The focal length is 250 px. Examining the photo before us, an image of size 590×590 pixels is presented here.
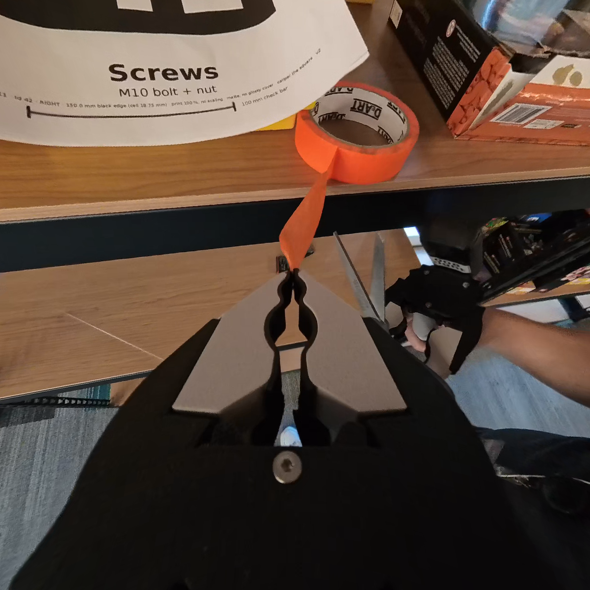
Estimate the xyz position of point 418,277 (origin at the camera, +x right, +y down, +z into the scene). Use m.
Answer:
(0.141, -0.019, 0.282)

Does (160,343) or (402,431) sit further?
(160,343)

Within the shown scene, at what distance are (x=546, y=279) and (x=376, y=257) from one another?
890 mm

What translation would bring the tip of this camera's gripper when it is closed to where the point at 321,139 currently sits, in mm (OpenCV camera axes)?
(19, -96, 24)

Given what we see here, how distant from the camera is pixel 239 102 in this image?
0.475ft

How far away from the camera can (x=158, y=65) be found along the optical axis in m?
0.144

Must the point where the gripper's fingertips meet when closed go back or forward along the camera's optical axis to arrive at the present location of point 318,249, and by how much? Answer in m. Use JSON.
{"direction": "forward", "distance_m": 0.647}

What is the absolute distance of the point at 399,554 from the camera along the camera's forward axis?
4.0cm

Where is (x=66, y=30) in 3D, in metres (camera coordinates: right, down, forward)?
(-0.126, -0.146, 0.136)

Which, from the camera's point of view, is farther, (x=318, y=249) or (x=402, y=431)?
(x=318, y=249)

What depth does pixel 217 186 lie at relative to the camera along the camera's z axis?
0.587ft

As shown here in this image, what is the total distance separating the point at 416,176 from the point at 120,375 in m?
0.699

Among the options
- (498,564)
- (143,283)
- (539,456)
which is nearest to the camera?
(498,564)

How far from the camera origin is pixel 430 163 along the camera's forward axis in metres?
0.218

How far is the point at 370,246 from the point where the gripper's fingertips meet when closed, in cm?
73.7

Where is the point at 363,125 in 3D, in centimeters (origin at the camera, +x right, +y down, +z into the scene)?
(6.3, -15.7, 23.0)

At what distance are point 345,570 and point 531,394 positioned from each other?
1914mm

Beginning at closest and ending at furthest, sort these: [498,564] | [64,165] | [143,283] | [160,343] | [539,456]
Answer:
1. [498,564]
2. [64,165]
3. [539,456]
4. [160,343]
5. [143,283]

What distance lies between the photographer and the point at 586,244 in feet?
1.542

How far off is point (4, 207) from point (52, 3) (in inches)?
4.64

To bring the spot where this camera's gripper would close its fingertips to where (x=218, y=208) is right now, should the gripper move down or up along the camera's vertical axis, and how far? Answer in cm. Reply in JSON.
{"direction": "up", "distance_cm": 5.1}

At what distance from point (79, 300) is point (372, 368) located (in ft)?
2.676

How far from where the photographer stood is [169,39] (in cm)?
15.0

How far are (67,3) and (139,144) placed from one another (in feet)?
0.320

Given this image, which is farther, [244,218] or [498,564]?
[244,218]

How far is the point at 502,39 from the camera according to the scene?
19.7 centimetres

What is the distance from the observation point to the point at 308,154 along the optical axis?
193 millimetres
